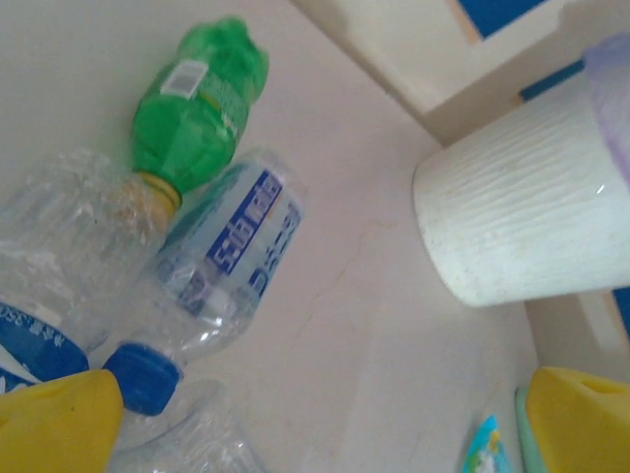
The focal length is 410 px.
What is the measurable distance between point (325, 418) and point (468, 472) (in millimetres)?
200

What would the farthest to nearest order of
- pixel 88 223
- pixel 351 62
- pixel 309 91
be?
1. pixel 351 62
2. pixel 309 91
3. pixel 88 223

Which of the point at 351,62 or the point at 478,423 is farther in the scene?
the point at 351,62

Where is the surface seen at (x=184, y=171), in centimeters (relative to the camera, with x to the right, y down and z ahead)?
(-7.0, -3.5, 21.7)

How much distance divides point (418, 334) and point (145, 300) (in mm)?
311

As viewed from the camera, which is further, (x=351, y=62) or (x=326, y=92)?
(x=351, y=62)

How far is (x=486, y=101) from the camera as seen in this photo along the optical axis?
642 mm

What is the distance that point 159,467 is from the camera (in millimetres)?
150

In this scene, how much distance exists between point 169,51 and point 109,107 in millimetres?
79

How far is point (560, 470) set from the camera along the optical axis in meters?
0.08

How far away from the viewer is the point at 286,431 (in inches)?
10.26

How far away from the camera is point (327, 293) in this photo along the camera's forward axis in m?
0.34

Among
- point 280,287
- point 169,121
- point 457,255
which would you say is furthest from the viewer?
point 457,255

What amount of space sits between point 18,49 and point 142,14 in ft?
0.32

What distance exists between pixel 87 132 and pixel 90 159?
77mm

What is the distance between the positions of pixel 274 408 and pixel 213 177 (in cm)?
15.1

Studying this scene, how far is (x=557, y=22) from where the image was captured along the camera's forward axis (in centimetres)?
52.3

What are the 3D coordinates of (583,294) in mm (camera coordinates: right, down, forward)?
(483, 105, 724)

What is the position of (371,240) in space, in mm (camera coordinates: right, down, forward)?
(57, 4, 413)

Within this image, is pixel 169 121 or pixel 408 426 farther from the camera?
pixel 408 426

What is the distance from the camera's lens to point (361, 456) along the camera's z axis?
30.3cm

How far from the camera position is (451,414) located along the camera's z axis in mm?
418

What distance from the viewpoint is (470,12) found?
511 millimetres
